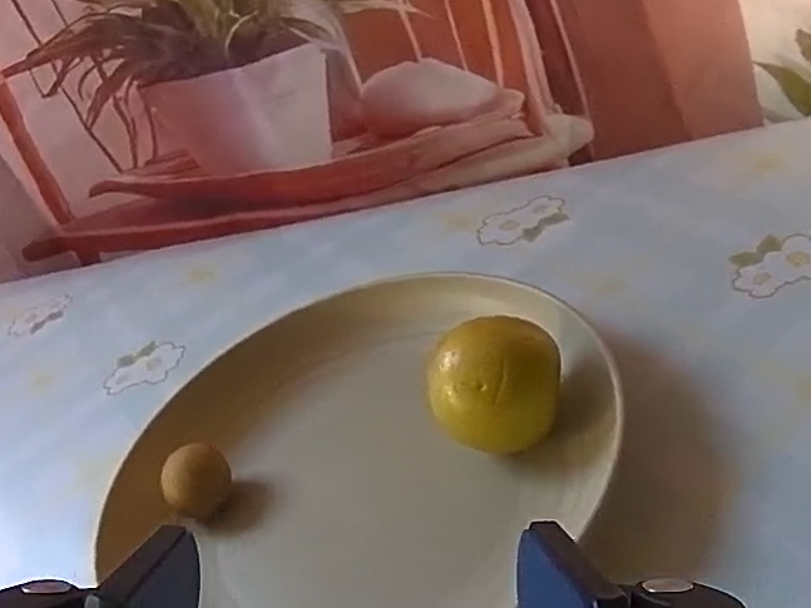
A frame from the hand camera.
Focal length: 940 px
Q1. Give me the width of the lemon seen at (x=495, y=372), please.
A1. 4.4 centimetres

